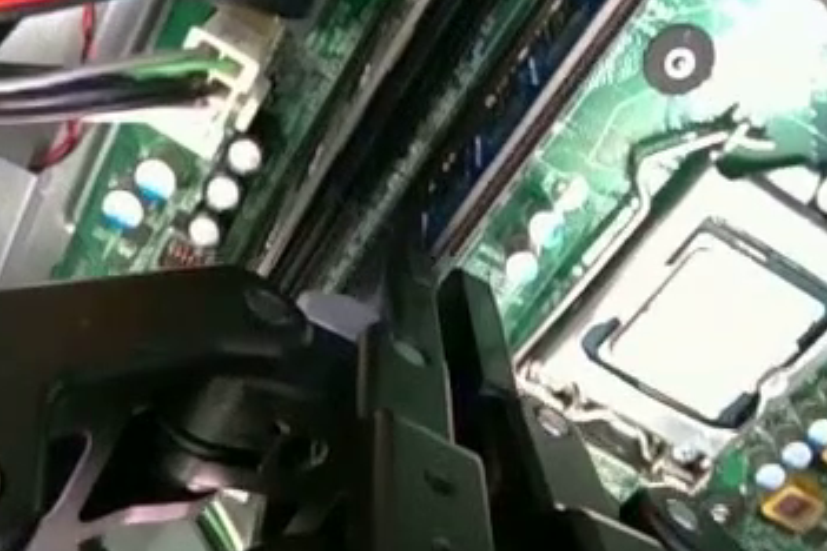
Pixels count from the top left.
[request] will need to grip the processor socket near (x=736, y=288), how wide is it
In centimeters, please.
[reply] Approximately 5.6 cm.
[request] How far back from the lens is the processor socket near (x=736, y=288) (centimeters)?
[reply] Approximately 17.7 cm.
